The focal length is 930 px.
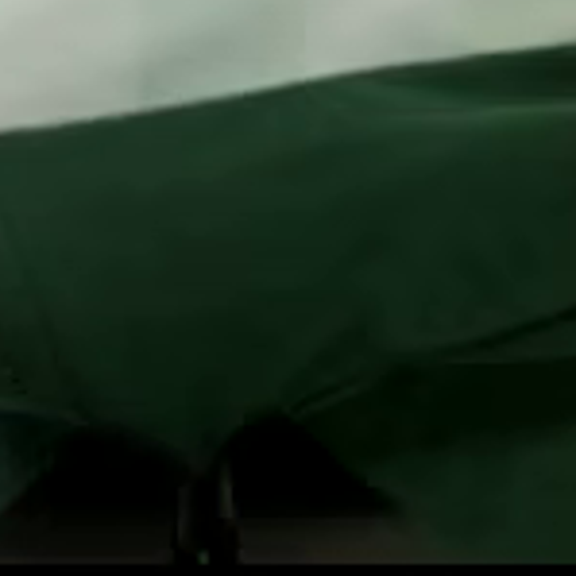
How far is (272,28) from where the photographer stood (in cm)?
20.9

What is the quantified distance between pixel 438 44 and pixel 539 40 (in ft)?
0.095

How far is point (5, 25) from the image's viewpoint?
187 mm

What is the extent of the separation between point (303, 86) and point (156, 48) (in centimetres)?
3.5

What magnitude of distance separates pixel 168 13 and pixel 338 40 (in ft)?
0.134

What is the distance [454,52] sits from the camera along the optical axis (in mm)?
227

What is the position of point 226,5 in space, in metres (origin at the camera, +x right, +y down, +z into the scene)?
(-0.014, -0.063, 0.204)

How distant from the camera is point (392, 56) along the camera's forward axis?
222 millimetres

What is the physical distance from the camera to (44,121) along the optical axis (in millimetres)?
192

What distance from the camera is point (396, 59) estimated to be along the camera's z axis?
223 mm

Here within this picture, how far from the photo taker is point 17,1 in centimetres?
18.7

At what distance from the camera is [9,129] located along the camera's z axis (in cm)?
19.0

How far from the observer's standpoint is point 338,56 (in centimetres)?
21.6

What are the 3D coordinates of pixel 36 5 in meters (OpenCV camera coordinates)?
(-0.052, -0.059, 0.189)

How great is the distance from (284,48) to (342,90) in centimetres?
1.7

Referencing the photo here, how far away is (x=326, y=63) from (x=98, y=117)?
5.5cm

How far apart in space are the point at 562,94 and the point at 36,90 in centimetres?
13.0

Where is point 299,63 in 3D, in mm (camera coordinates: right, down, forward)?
(3, -51, 212)
